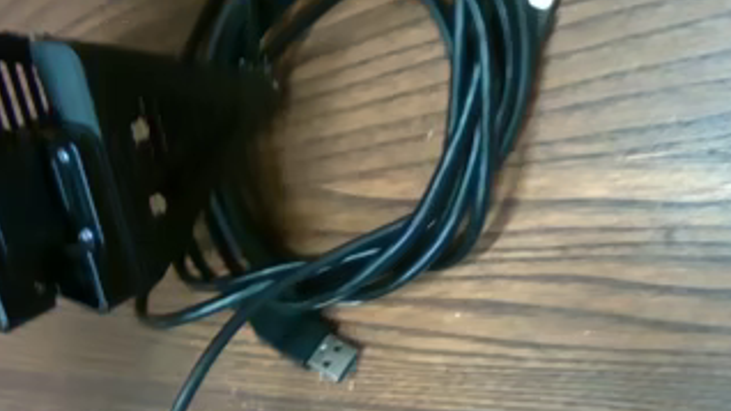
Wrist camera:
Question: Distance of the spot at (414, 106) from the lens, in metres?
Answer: around 0.23 m

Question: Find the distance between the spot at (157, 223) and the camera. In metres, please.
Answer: around 0.20 m

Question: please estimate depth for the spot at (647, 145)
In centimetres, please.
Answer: around 19 cm

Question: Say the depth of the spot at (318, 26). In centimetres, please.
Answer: around 26 cm

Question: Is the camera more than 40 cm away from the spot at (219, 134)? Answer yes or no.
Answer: no

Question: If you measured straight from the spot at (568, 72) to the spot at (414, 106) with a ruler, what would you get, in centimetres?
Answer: around 5 cm

